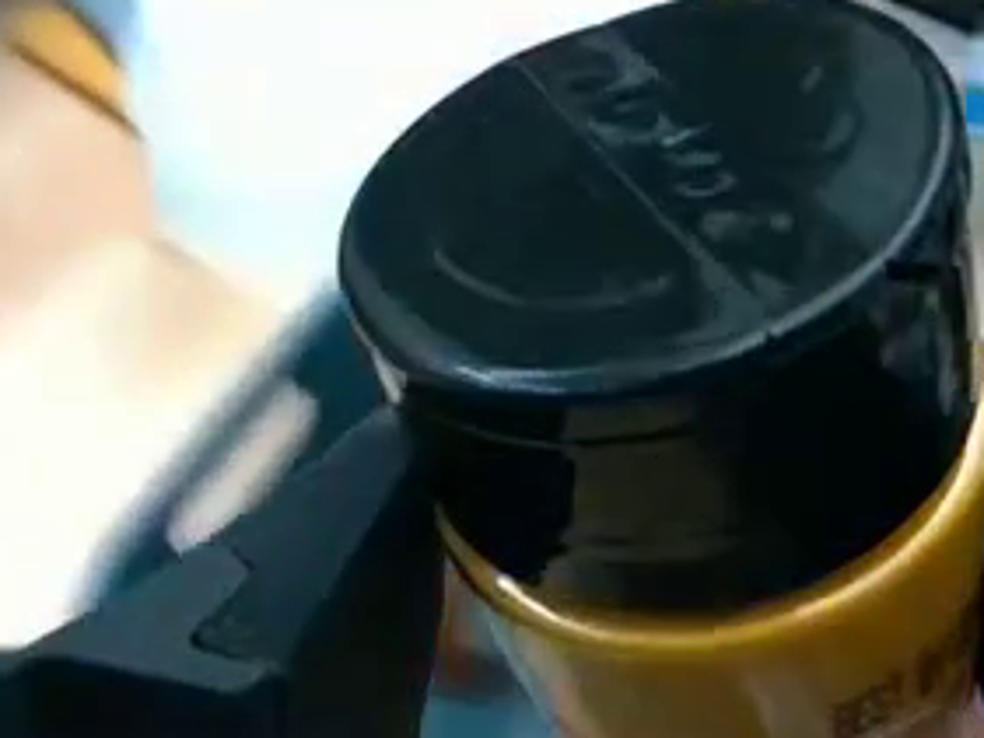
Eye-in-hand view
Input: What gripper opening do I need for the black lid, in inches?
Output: 1.5
